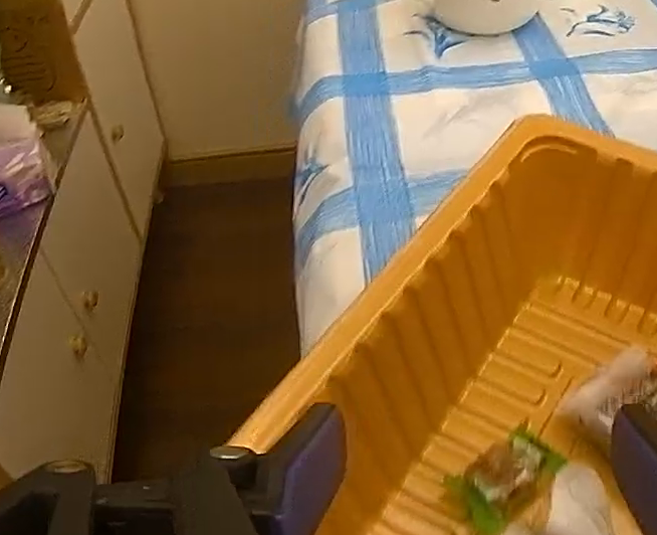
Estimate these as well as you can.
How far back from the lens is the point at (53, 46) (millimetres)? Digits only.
991
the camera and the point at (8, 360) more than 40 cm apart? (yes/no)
Yes
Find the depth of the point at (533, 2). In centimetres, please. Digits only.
47.0
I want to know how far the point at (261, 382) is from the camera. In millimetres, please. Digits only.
1193
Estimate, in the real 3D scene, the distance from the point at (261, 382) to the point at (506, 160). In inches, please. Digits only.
37.2
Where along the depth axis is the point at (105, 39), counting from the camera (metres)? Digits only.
1.163
